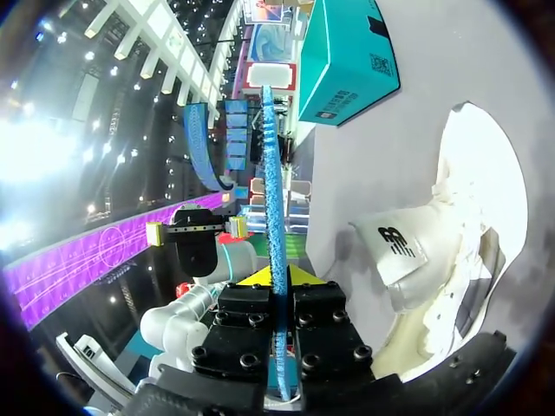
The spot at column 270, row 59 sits 599 centimetres from the camera.
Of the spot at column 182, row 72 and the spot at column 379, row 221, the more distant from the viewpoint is the spot at column 182, row 72.
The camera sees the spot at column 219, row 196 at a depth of 774 centimetres.
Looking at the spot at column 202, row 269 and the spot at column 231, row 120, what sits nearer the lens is the spot at column 202, row 269.
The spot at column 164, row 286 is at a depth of 587 centimetres.
